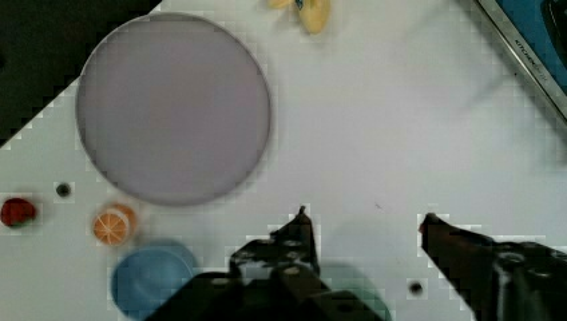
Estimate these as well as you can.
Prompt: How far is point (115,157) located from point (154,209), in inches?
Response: 3.3 inches.

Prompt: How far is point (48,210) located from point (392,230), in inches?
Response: 17.7 inches.

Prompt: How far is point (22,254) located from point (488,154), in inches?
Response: 24.7 inches.

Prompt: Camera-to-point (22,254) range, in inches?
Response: 21.3 inches.

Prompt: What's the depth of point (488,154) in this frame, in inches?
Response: 21.5 inches.

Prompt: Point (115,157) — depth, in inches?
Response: 21.2 inches.

